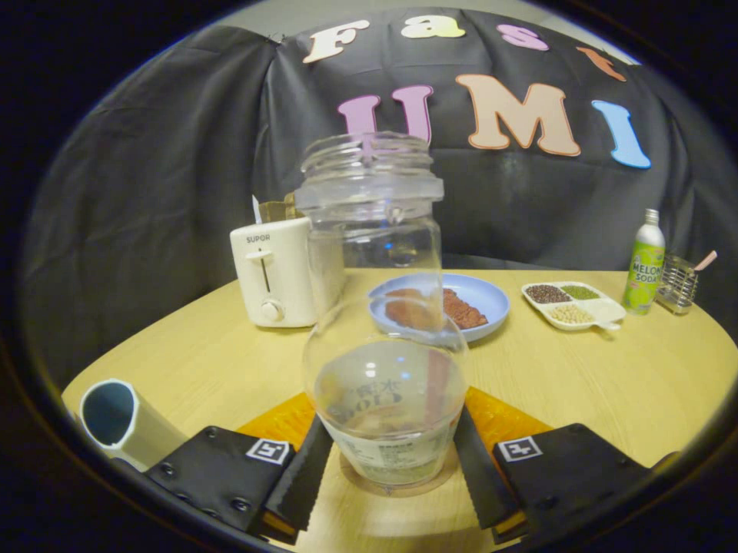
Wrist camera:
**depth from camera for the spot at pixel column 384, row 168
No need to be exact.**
6 centimetres

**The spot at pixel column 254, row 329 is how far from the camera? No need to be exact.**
36 centimetres

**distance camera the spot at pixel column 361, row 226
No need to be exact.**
7 centimetres

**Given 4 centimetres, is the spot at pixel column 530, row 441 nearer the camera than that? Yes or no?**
no

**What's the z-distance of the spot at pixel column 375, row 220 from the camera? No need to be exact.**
7 centimetres

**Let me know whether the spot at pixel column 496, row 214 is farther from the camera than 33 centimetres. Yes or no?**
yes

